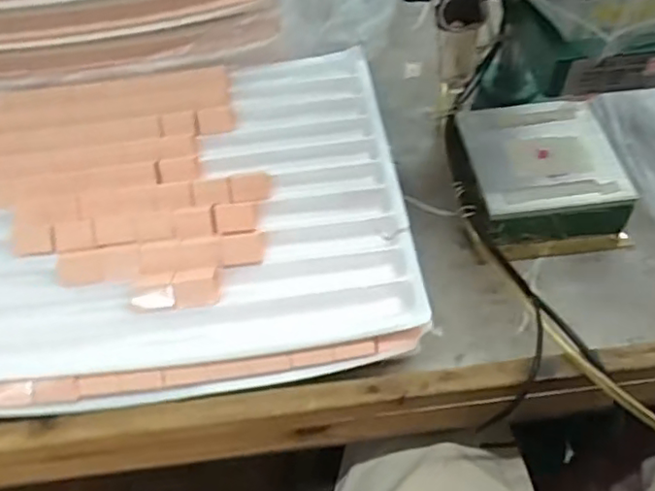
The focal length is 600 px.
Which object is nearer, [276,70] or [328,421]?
[328,421]

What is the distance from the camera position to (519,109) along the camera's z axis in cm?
56.3

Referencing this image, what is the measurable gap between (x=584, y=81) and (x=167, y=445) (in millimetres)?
390

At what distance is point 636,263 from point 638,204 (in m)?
0.052

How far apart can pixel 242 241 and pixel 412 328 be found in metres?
0.143

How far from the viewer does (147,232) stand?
46.6 centimetres

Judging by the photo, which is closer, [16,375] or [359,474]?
[16,375]

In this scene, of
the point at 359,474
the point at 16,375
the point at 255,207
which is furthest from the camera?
the point at 359,474

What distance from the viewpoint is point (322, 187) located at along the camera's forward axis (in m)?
0.505

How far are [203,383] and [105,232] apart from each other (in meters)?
0.141

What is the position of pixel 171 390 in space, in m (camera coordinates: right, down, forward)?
(-0.111, 0.103, 0.430)

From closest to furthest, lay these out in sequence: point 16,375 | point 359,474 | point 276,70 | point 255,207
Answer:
point 16,375 → point 255,207 → point 359,474 → point 276,70

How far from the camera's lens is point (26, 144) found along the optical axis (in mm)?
528

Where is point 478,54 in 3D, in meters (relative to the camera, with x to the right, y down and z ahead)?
(0.143, -0.181, 0.567)

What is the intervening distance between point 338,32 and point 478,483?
46.6 cm

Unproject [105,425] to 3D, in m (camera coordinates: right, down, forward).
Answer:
(-0.156, 0.126, 0.425)

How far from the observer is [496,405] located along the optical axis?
18.36 inches

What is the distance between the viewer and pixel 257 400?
0.435 meters

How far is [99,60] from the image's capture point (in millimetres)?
572

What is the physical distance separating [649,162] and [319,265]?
12.49 inches

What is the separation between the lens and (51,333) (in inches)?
17.18

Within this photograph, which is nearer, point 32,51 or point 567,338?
point 567,338

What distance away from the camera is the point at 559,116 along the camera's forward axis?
553 mm
